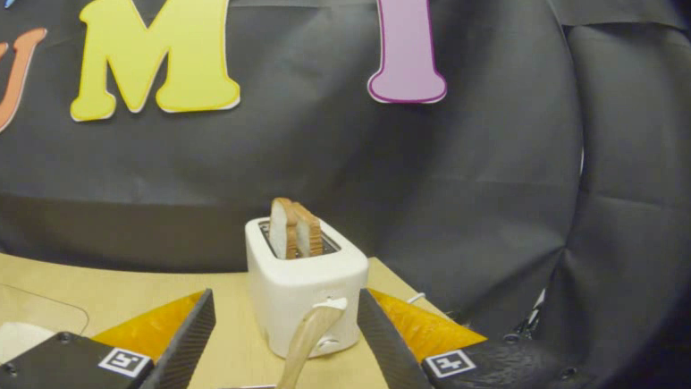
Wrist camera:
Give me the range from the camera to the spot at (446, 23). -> Approximately 0.453m.
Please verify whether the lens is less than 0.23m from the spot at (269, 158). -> No.
